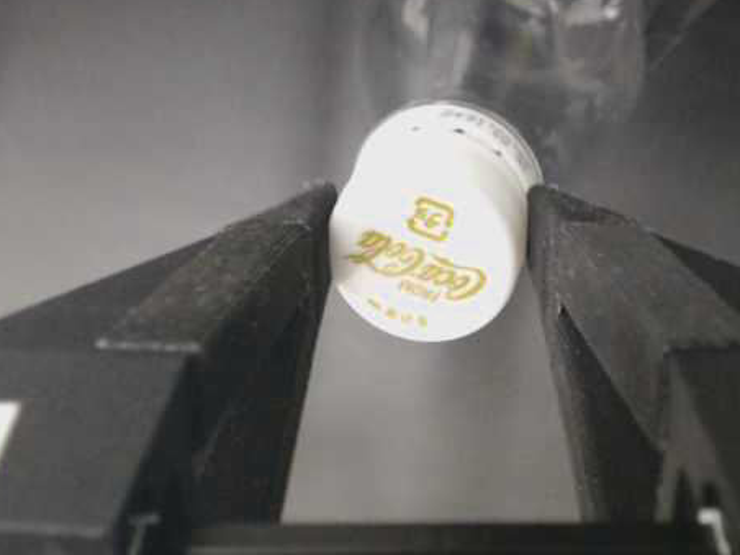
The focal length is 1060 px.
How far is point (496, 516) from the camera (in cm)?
43.2
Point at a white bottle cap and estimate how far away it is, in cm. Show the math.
Location: (431, 243)
Edge pixels: (408, 340), (452, 105)
Span in the image = √((452 − 408)² + (340 − 105)²) = 239 px
True span ≈ 3.6 cm
Depth = focal length × true span ÷ span in the image = 1060 × 3.6 ÷ 239 = 16.0 cm
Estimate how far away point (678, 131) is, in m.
0.351
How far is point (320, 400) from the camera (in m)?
0.427
